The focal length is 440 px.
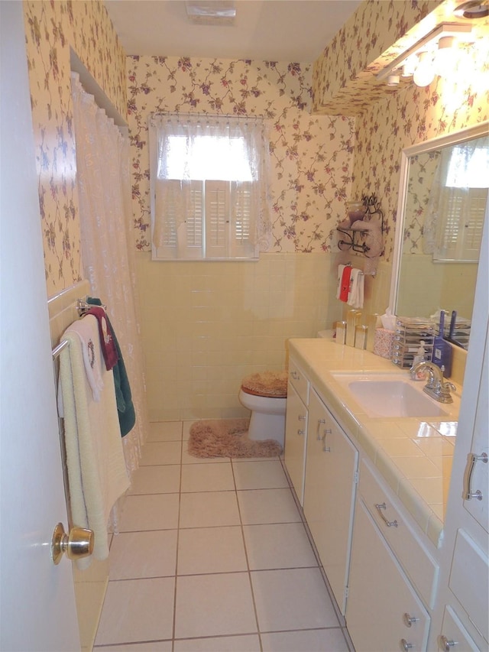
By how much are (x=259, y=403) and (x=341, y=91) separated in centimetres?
198

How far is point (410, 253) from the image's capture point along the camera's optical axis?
2.32m

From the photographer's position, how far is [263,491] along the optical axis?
2.65 metres

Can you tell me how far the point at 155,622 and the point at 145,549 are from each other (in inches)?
16.6

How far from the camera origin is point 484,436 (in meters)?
0.80

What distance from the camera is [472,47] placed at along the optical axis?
1729 millimetres

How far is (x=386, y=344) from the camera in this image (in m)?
2.33

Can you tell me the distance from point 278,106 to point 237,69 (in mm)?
368

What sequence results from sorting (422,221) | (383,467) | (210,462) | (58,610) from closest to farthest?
(58,610)
(383,467)
(422,221)
(210,462)

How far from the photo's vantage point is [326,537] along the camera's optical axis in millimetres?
1876

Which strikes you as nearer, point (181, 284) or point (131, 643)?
point (131, 643)

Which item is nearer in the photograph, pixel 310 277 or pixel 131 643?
pixel 131 643

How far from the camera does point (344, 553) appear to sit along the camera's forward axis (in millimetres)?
1649

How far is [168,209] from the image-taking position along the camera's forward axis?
10.3 ft

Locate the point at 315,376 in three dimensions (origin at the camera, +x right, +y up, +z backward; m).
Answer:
(0.34, -0.24, -2.08)

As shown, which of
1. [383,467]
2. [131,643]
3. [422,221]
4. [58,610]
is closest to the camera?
[58,610]

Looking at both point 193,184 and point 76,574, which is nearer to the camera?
point 76,574

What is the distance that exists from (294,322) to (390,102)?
1635mm

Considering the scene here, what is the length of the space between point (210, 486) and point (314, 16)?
2.71 metres

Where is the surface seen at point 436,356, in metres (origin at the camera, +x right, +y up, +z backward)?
(0.86, -0.14, -1.98)

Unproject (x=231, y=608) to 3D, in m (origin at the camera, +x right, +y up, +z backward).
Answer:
(-0.06, -1.19, -1.85)

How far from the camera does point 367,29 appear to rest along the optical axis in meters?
2.10

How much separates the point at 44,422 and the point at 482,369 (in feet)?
2.59
